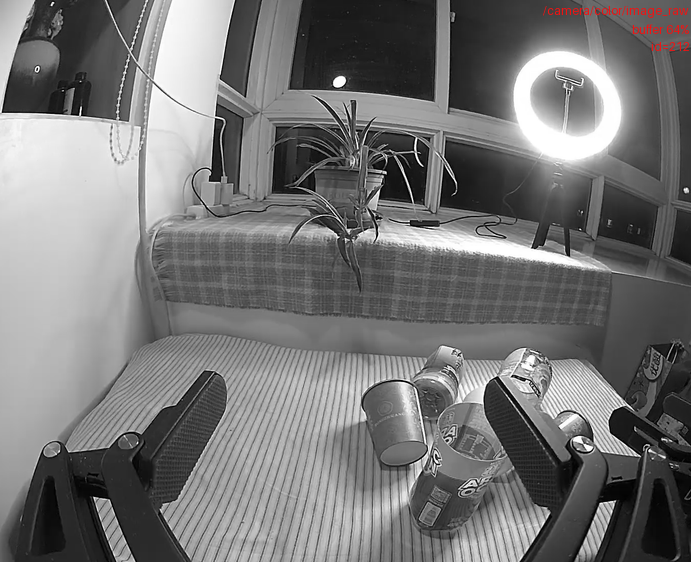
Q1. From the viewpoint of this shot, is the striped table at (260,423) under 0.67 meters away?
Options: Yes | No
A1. Yes

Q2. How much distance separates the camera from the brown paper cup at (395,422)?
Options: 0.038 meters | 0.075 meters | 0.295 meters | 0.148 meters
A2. 0.295 meters

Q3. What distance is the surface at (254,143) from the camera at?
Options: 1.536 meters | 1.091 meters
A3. 1.091 meters

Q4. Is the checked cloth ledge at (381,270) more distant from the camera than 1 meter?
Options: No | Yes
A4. No

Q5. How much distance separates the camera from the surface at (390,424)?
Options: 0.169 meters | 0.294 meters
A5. 0.294 meters

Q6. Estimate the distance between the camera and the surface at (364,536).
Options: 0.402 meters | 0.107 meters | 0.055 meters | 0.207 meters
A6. 0.207 meters

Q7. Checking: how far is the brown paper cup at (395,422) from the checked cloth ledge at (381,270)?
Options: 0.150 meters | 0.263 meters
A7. 0.263 meters

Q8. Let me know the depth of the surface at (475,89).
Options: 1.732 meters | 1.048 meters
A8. 1.048 meters

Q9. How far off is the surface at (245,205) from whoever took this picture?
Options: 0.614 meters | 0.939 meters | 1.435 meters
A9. 0.939 meters

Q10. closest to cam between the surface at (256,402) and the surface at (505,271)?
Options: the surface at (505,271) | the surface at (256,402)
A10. the surface at (256,402)

